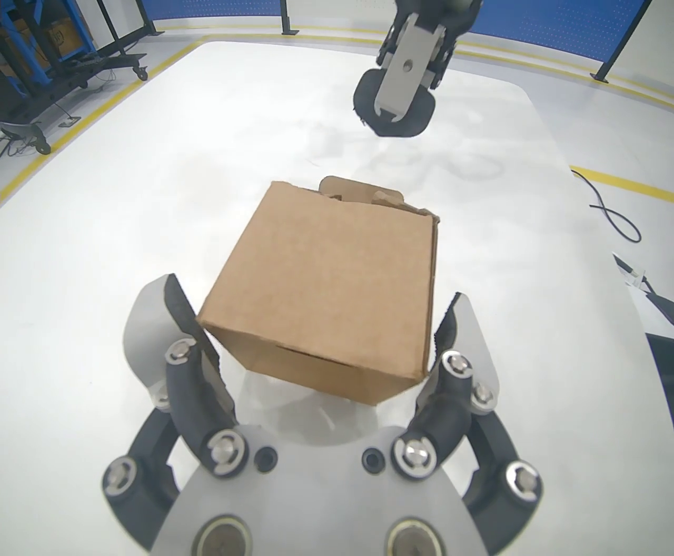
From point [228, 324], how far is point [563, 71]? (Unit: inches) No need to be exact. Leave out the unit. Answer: 138
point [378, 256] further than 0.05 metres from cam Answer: yes
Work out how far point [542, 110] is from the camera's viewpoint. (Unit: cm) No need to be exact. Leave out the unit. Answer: 158
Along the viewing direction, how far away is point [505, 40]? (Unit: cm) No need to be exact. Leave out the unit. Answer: 203
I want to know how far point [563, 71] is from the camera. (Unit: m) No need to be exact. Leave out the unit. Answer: 2.00
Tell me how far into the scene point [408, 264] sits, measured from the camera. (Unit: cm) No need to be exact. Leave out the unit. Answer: 11
